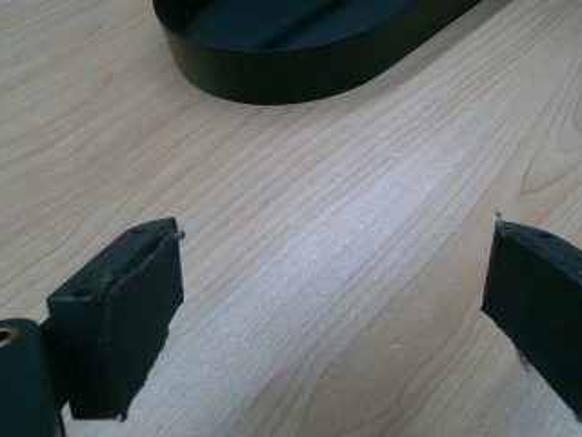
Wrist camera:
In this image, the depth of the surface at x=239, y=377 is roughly 13 centimetres.
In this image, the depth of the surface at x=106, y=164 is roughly 20 centimetres.
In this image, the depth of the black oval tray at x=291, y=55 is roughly 18 centimetres.
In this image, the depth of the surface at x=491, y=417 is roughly 11 centimetres.
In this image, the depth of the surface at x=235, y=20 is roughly 25 centimetres.
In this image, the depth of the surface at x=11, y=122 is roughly 22 centimetres.
